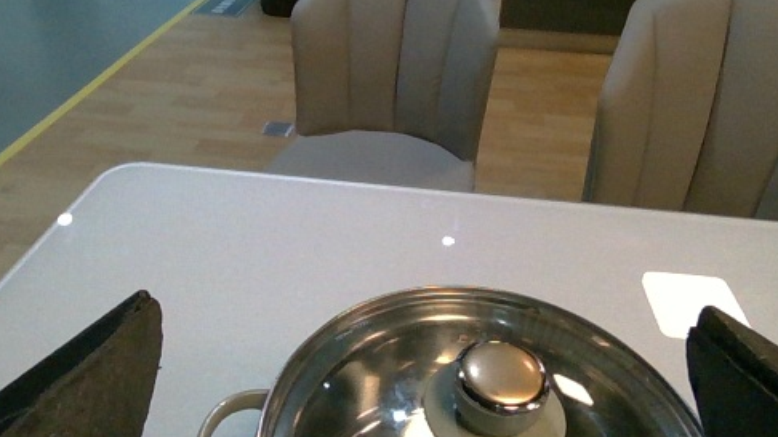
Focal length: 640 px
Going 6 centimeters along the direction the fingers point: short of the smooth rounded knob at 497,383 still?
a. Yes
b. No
a. Yes
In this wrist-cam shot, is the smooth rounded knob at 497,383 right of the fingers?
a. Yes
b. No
a. Yes
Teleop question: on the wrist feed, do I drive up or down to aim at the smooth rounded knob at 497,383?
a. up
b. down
b. down
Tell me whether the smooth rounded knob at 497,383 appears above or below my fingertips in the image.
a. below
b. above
a. below
